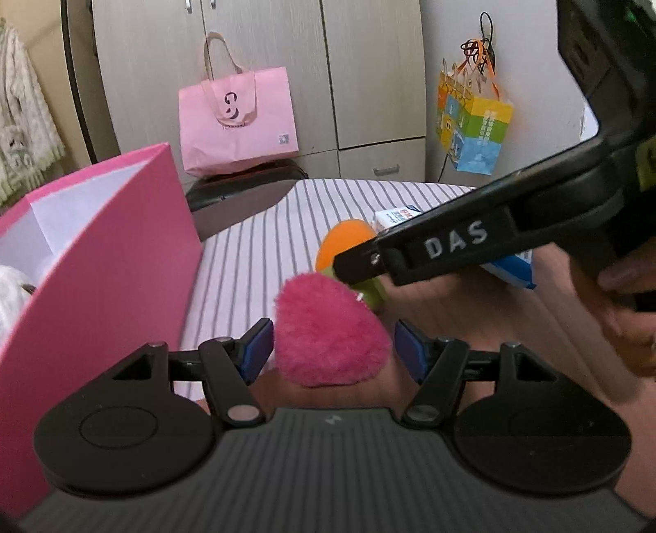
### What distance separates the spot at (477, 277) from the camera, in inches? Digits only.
8.7

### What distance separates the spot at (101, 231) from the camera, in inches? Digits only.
4.7

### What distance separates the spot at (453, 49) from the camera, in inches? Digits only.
28.7

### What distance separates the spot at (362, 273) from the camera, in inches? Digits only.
5.6

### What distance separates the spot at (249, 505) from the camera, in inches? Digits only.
1.4

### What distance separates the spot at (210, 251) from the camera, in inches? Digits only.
11.2

